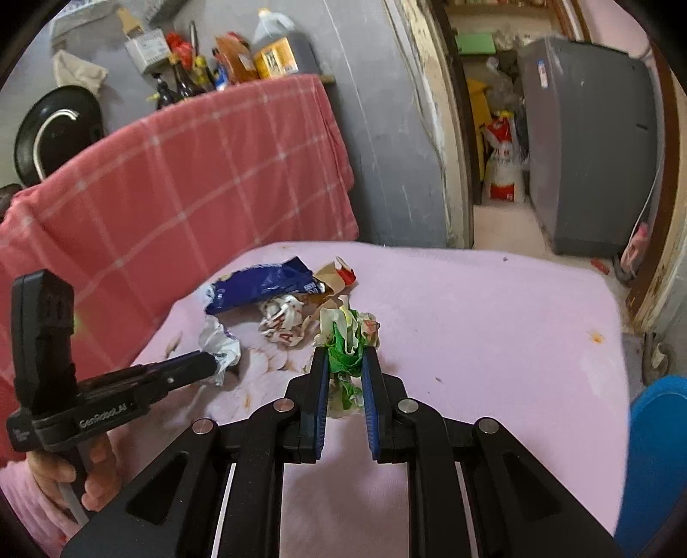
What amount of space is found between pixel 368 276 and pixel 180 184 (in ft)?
0.854

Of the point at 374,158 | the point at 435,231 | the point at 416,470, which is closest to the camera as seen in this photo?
the point at 416,470

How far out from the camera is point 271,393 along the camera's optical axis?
0.538ft

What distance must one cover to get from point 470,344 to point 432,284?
0.068m

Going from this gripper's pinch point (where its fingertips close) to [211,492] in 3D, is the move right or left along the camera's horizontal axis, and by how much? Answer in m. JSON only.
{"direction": "left", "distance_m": 0.035}

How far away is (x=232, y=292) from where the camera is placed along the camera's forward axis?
220 mm

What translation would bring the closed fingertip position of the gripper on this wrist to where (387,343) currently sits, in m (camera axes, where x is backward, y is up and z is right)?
(-0.047, -0.002, 0.031)

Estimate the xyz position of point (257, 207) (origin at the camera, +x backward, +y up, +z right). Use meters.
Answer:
(-0.393, 0.125, -0.132)

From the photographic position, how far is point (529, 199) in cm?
113.1

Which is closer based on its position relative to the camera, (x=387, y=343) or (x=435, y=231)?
(x=387, y=343)

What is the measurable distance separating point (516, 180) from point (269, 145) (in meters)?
1.344

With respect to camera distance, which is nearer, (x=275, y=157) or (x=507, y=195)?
(x=275, y=157)

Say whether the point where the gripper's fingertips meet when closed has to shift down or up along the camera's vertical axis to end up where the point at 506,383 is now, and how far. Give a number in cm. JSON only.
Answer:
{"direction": "down", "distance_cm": 1.9}

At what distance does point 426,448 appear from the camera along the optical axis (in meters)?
0.057

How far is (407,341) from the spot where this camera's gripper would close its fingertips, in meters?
0.060

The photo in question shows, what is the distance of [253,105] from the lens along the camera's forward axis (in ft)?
1.068

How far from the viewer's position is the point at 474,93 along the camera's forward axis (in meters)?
0.947

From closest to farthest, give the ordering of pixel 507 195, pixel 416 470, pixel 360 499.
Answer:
pixel 416 470
pixel 360 499
pixel 507 195

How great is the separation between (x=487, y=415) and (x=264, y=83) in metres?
0.506

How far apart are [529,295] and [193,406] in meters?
0.272

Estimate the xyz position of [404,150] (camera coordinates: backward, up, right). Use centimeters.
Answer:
(-54.2, 31.4, 14.8)

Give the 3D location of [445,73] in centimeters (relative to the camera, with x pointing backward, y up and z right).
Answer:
(-39.1, 45.1, 22.1)

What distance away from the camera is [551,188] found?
73.3 cm

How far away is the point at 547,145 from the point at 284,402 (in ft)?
3.812

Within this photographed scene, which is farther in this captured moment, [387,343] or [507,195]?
[507,195]

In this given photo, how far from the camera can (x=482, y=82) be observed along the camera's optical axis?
3.044 ft

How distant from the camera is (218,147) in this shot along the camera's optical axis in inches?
11.87
